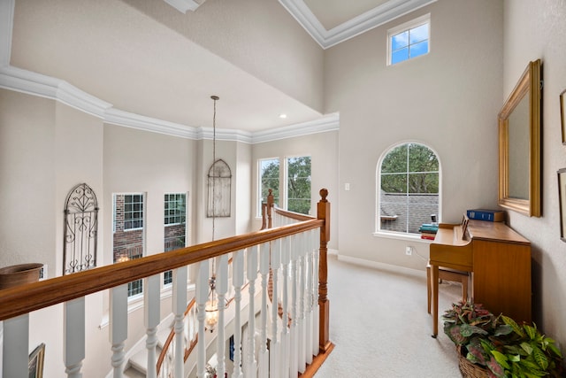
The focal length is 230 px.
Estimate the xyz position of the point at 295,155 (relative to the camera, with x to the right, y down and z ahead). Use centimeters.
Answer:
(30, -78, 532)

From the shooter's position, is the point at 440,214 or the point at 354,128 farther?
the point at 354,128

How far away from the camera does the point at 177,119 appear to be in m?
4.71

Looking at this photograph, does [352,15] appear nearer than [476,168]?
No

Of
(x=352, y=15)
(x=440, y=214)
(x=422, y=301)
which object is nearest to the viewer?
(x=422, y=301)

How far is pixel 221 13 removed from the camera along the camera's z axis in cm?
242

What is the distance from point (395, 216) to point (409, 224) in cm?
21

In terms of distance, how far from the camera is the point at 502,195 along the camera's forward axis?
239cm

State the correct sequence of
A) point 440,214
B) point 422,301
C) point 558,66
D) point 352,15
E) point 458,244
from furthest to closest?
point 352,15 → point 440,214 → point 422,301 → point 458,244 → point 558,66

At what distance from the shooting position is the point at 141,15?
1.87 metres

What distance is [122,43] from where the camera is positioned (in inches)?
85.4

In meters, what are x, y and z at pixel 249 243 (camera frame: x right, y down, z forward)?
(-0.17, 0.27, 1.14)

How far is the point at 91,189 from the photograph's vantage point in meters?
3.50

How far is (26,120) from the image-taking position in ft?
8.88

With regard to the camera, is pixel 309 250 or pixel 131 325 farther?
pixel 131 325

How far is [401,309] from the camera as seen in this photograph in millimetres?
2408

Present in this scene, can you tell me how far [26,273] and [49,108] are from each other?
1972mm

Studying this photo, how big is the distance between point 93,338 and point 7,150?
282 centimetres

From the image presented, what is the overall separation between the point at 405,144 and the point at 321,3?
251cm

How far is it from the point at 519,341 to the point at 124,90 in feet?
15.2

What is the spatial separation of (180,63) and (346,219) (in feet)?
10.7

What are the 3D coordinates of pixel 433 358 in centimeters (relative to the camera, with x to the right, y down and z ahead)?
(115, 129, 174)

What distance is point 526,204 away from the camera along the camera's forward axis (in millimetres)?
1624
